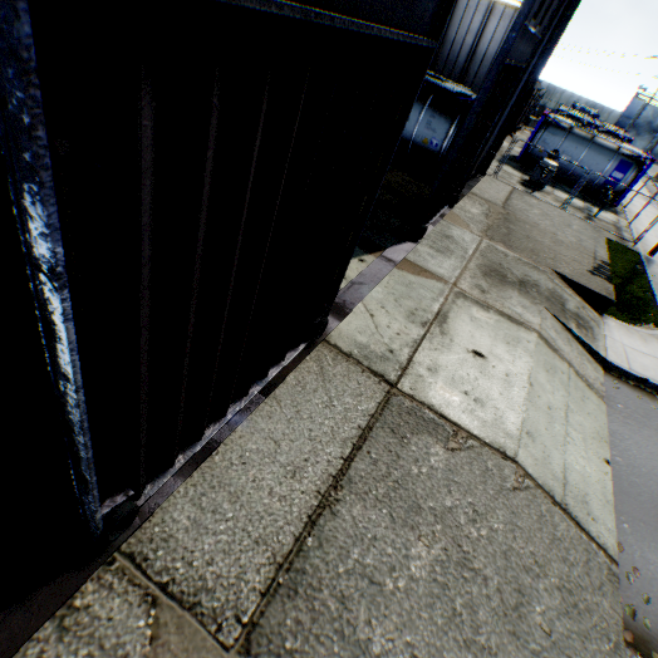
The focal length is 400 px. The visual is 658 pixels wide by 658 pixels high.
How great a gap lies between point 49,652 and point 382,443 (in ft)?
13.9

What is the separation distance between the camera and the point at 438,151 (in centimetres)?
1656

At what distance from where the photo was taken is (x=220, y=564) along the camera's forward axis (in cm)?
400

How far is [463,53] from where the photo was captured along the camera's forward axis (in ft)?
57.8

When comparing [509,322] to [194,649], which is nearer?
[194,649]

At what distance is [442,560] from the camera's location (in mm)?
4801

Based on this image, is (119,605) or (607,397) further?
(607,397)

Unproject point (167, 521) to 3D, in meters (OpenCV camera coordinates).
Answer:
(-1.73, 2.07, 4.14)

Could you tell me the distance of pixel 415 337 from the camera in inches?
321

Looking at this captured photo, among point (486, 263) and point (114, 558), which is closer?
point (114, 558)

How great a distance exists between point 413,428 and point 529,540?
2128mm

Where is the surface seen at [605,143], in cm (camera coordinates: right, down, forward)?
(1691, -1125, 2586)

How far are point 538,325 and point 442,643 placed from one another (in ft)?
26.1

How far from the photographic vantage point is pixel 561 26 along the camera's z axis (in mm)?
15642

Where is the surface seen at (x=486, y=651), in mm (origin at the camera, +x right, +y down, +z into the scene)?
(1679, 3452, 4204)

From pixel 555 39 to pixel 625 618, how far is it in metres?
18.6

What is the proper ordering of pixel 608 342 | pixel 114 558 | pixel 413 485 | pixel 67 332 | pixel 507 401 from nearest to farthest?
1. pixel 67 332
2. pixel 114 558
3. pixel 413 485
4. pixel 507 401
5. pixel 608 342

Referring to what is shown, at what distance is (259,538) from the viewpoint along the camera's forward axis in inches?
170

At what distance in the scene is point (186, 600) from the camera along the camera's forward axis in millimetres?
3679

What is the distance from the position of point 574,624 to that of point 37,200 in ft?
22.7

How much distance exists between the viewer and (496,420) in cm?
704

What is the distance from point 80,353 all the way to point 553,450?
302 inches

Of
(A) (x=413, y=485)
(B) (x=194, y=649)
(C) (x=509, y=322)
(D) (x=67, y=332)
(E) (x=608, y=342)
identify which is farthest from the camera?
(E) (x=608, y=342)
